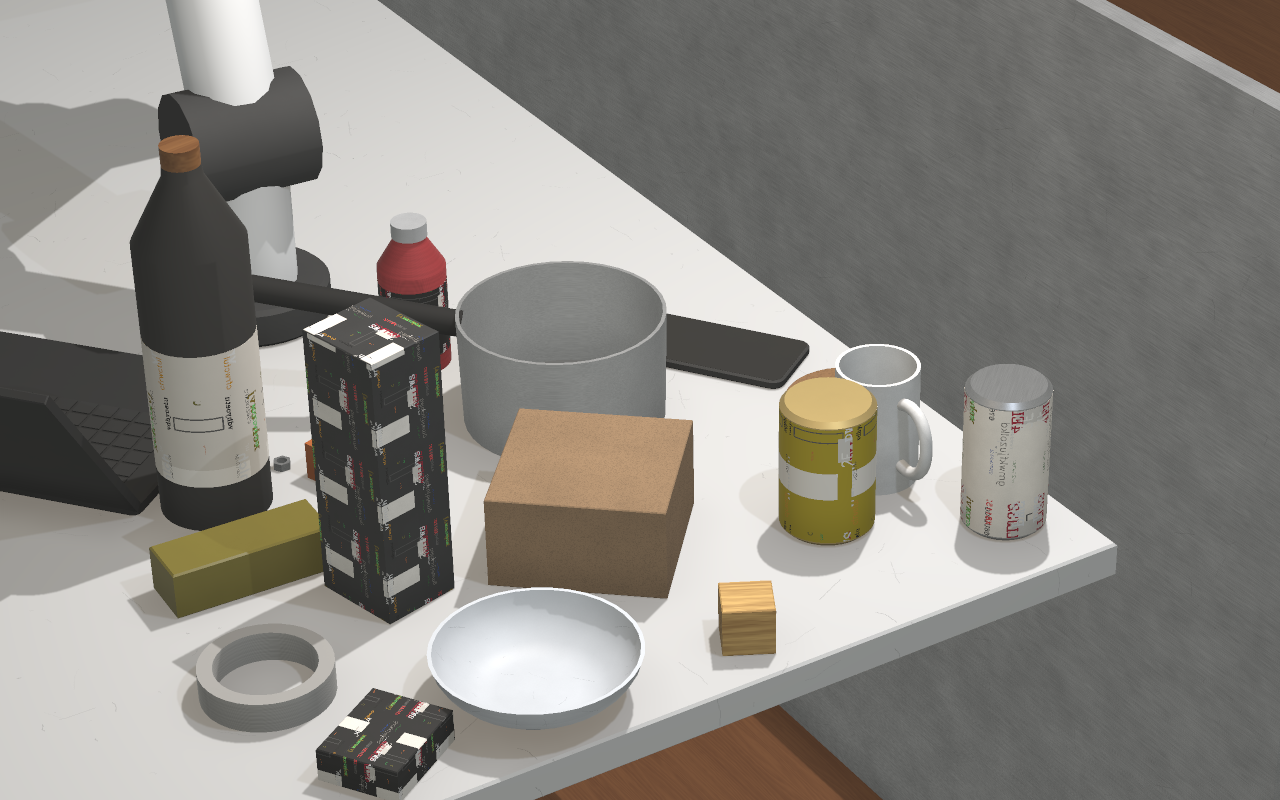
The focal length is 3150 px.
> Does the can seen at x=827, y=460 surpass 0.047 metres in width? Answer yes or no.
yes
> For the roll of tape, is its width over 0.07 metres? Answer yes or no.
yes
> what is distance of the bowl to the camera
The depth of the bowl is 2.27 metres.
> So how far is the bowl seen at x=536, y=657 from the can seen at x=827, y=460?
distance from the bowl seen at x=536, y=657 to the can seen at x=827, y=460 is roughly 0.27 metres
